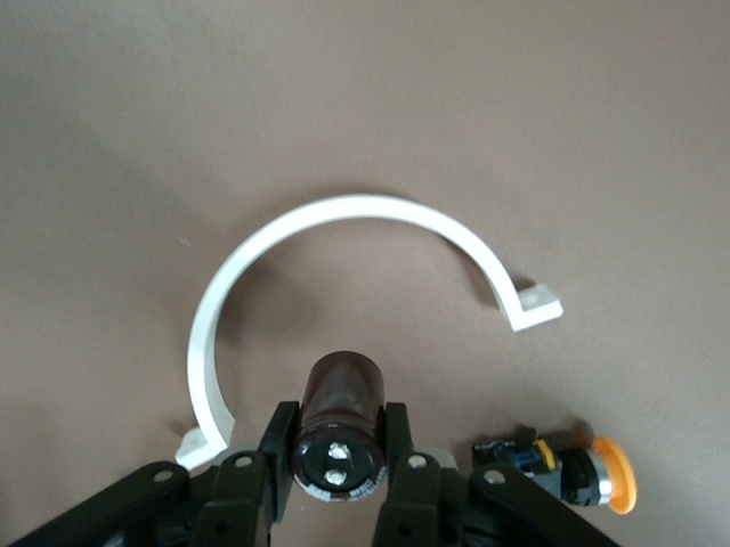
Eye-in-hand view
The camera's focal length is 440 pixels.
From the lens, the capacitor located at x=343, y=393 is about 15.4 cm away.
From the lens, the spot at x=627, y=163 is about 21.3 cm away.
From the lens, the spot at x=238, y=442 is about 22.9 cm away.
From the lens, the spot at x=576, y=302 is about 22.8 cm away.
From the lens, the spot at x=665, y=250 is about 22.5 cm away.
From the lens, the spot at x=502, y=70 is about 19.8 cm away.
